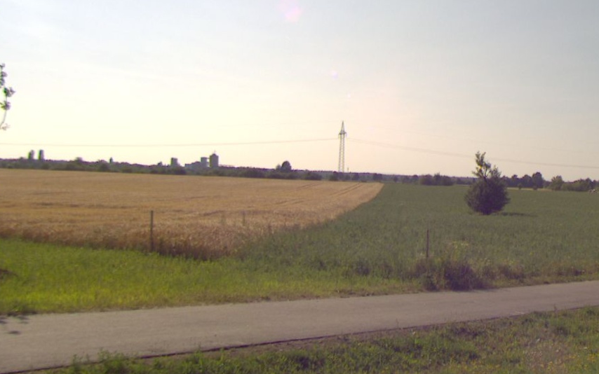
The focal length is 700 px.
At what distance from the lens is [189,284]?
14164 millimetres

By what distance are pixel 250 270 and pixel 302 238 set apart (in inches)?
228

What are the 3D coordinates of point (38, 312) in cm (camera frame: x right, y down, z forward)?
(-361, 170, 1055)

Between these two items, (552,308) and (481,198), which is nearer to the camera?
(552,308)

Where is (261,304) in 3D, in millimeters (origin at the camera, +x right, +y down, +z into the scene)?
(-583, 1889, 11882)

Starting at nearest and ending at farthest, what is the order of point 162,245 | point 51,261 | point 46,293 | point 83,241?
point 46,293
point 51,261
point 162,245
point 83,241

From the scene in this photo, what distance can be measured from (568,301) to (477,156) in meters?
62.2

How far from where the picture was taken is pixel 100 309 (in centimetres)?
1092

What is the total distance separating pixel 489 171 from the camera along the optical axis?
242ft

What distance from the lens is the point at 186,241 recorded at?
19.5 metres

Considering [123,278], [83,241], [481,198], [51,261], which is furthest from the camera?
[481,198]

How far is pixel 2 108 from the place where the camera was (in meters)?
14.5

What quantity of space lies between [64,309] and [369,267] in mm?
8386

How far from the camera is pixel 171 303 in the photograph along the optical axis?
458 inches

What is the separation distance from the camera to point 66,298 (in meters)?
11.4

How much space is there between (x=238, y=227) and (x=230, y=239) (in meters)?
4.31

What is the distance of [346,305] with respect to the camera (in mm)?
12147

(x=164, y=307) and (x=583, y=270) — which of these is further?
(x=583, y=270)

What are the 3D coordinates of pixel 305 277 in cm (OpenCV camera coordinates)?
(18, 192, 1556)

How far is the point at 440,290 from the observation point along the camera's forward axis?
1501 cm

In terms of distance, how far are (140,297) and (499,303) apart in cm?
642

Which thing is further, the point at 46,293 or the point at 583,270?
the point at 583,270

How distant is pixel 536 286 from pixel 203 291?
27.8ft
